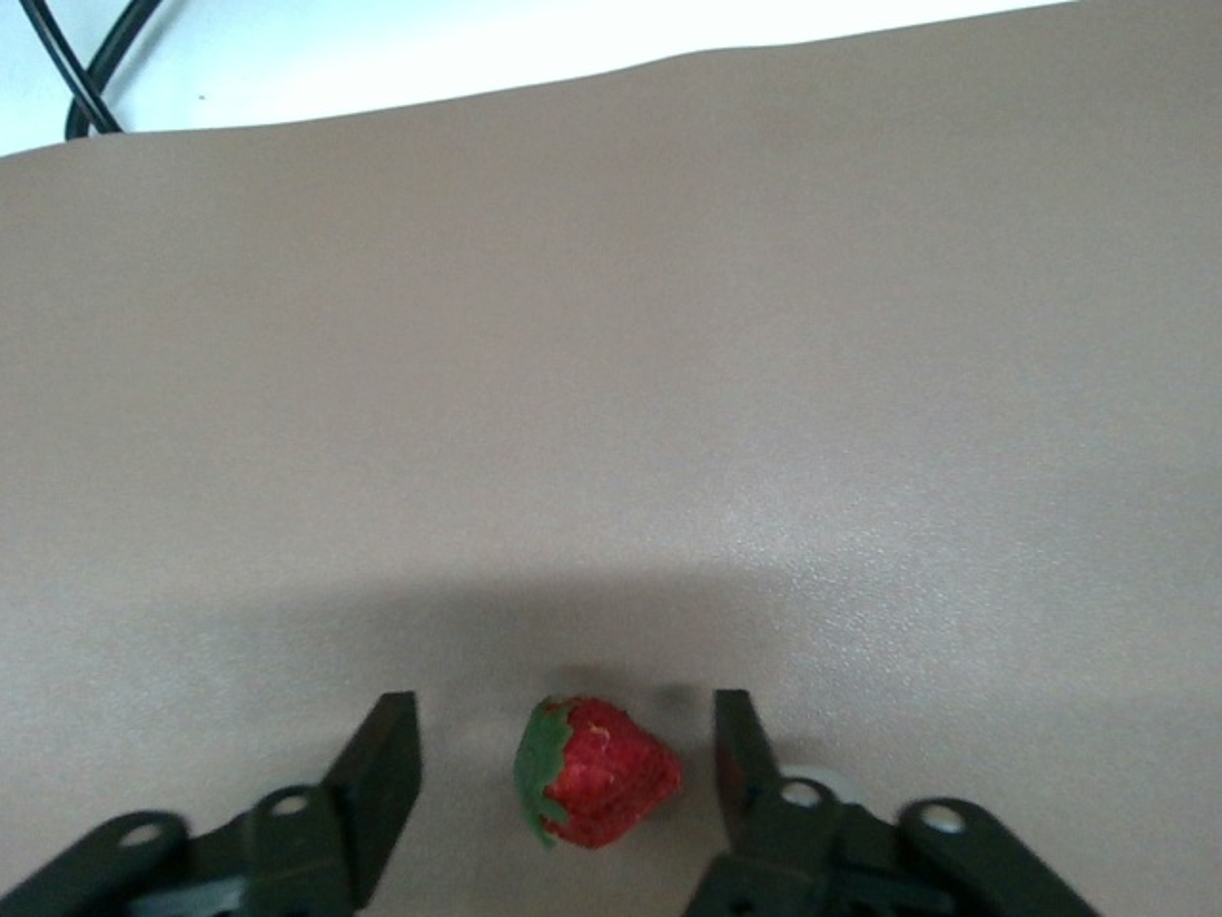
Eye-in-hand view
Q: What's the range from the camera to the red strawberry?
A: 6 inches
Q: Can I get the width of the red strawberry?
A: 1 inch
